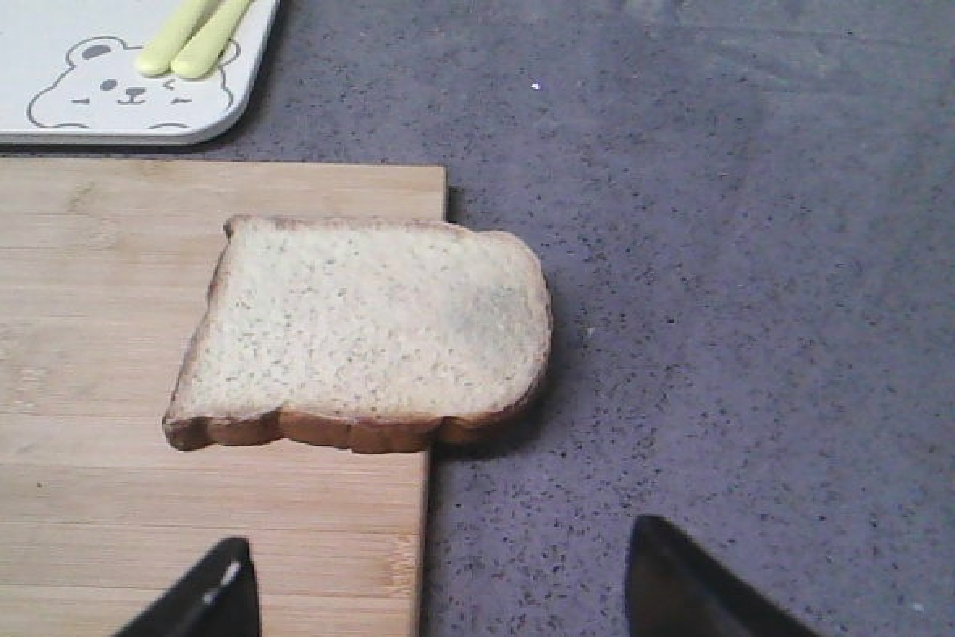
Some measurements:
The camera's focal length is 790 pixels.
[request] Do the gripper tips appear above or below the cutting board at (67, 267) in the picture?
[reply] below
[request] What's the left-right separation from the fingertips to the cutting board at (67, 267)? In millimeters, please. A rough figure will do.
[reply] left: 168 mm
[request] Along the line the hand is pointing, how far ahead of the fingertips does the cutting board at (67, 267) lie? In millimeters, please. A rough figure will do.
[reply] 250 mm
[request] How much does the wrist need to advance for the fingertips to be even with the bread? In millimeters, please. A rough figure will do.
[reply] 192 mm
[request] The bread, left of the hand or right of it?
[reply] left
